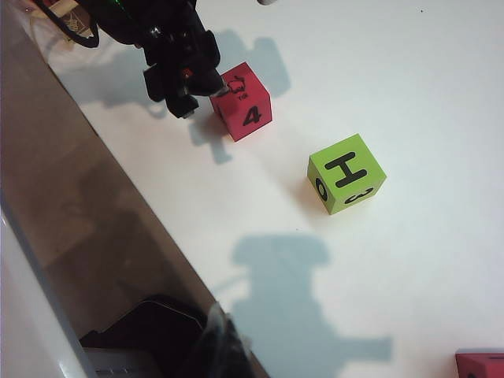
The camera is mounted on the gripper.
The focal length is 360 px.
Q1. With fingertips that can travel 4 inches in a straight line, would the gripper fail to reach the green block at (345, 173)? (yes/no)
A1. Yes.

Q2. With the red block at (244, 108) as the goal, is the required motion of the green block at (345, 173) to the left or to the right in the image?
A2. Left.

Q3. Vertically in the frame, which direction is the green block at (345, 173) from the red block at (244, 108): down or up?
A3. Down.

